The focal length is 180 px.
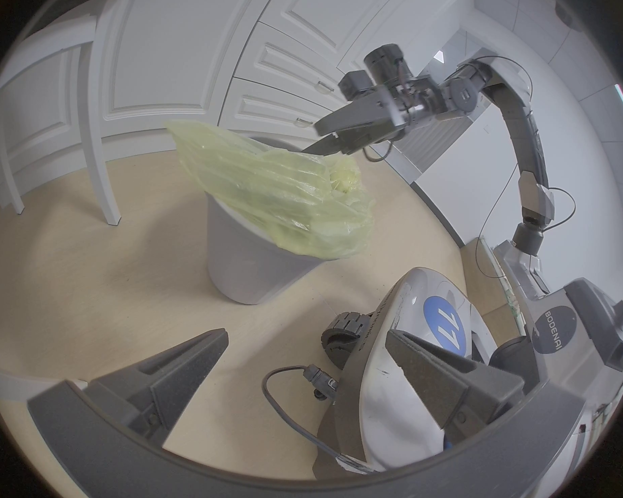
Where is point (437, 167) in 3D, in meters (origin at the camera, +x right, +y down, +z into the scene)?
(1.618, -1.033, 1.837)

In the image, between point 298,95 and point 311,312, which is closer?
point 311,312

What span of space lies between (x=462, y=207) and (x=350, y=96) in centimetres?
248.9

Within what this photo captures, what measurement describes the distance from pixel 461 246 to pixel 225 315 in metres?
2.682

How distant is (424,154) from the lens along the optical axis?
4412 millimetres

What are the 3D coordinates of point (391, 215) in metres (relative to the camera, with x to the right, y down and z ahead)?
(0.499, -0.207, 1.035)

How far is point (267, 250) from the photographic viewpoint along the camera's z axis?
165 millimetres

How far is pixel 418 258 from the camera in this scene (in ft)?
3.023

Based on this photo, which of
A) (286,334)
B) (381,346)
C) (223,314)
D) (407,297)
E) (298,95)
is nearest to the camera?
(381,346)

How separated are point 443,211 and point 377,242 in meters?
1.923

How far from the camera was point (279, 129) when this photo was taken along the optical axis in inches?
25.85

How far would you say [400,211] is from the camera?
3.941 feet

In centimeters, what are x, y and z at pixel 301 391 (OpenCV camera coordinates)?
(-1.8, 27.3, 27.8)

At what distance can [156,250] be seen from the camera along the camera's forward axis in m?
0.281

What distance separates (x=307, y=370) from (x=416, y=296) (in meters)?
0.193

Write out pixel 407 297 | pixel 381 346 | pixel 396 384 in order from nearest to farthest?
pixel 396 384 < pixel 381 346 < pixel 407 297

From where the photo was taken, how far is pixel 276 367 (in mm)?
288

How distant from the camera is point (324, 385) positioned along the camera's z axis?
0.700 feet

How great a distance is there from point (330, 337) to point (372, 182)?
120.9 centimetres

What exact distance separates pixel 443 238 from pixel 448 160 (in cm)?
105.1

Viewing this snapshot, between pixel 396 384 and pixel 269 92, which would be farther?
pixel 269 92

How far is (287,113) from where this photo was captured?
1.973 ft
